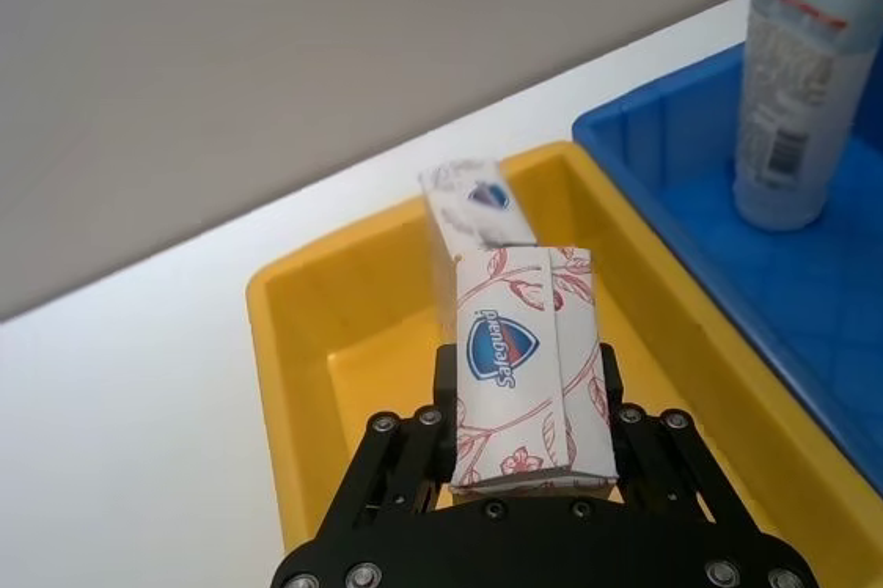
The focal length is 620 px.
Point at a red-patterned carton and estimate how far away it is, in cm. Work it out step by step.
Position in the image: (531, 400)
Endpoints: (457, 370), (602, 370)
Span in the image = 602 - 457 = 145 px
Physical span ≈ 3.5 cm
Distance = focal length × physical span / span in the image = 620 × 3.5 / 145 = 15.0 cm
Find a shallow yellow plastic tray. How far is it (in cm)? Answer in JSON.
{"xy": [343, 323], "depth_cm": 32.3}
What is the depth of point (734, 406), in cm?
23.0
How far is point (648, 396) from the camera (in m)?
0.288
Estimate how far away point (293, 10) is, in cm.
36.2
